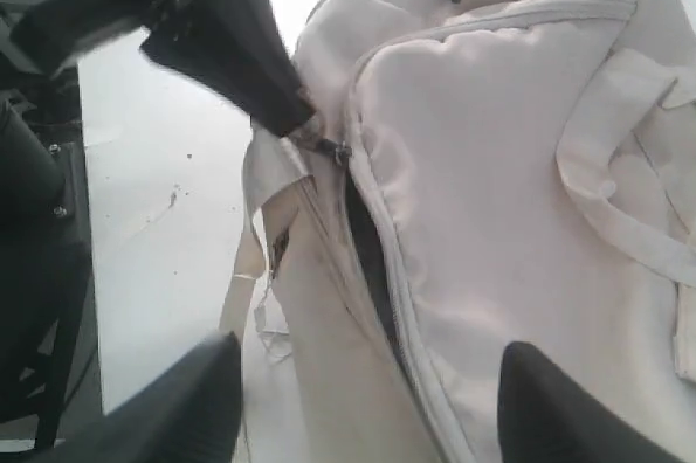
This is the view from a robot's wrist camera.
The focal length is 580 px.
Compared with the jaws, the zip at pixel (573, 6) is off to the right.
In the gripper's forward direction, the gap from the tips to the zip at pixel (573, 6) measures 27.3 centimeters.
